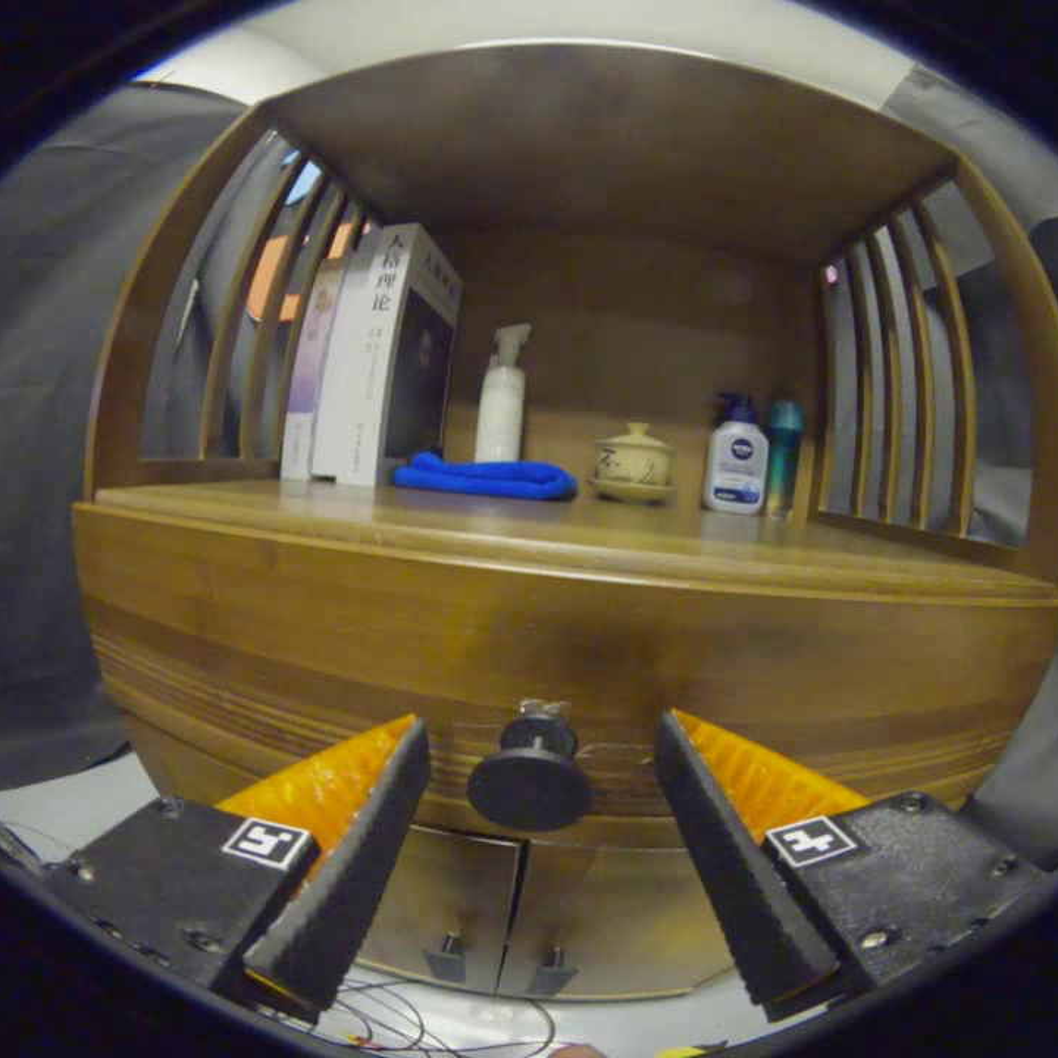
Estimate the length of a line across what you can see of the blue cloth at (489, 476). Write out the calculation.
Actual size: about 14.1 cm
Opposite edges: (398, 469), (575, 484)
Apparent size = sqrt((575 - 398)^2 + (484 - 469)^2) = 178 px
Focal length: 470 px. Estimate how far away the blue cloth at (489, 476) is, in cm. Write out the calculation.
Distance from the camera = focal length * actual size / apparent size = 470 * 14.1 / 178 = 37.2 cm
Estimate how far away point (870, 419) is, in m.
0.360
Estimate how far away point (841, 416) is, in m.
0.421
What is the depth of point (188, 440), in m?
0.811
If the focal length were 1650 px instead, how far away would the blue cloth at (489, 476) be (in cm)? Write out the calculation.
Distance from the camera = focal length * actual size / apparent size = 1650 * 14.1 / 178 = 130.7 cm
